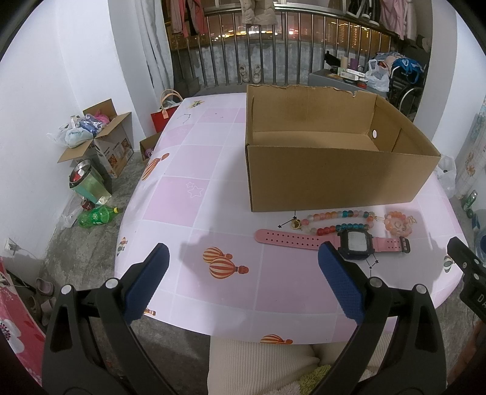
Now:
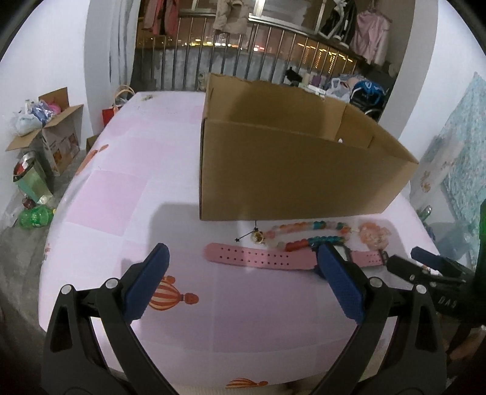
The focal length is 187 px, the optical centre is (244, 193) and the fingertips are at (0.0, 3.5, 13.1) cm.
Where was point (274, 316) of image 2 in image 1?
[303, 285]
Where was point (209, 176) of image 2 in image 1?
[255, 183]
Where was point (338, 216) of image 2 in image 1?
[366, 206]
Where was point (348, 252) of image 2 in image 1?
[370, 238]
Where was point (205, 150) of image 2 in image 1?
[250, 166]
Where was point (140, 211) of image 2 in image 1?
[204, 207]
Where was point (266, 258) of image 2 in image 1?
[301, 240]
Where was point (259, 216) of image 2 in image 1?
[297, 207]
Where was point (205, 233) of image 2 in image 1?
[256, 221]
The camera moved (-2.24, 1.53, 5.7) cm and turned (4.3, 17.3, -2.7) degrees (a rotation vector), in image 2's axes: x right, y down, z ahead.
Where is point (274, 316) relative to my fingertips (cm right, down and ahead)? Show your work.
Same point in image 1: (303, 285)
Lens distortion: too large to triangulate
Estimated depth ≈ 13.8 cm
Right of the camera ≈ 2.7 cm
Down from the camera ≈ 10.8 cm
From the fingertips = (right, down, depth) − fingertips = (2.7, 10.8, 13.8) − (0.0, 3.5, 13.1) = (2.7, 7.3, 0.7) cm
Between the fingers? no
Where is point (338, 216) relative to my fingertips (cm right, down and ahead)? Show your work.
Same point in image 1: (366, 206)
Lens distortion: too large to triangulate
Estimated depth ≈ 24.0 cm
Right of the camera ≈ 13.4 cm
Down from the camera ≈ 3.2 cm
From the fingertips = (right, down, depth) − fingertips = (13.4, 3.2, 24.0) − (0.0, 3.5, 13.1) = (13.4, -0.3, 10.9) cm
Between the fingers? no
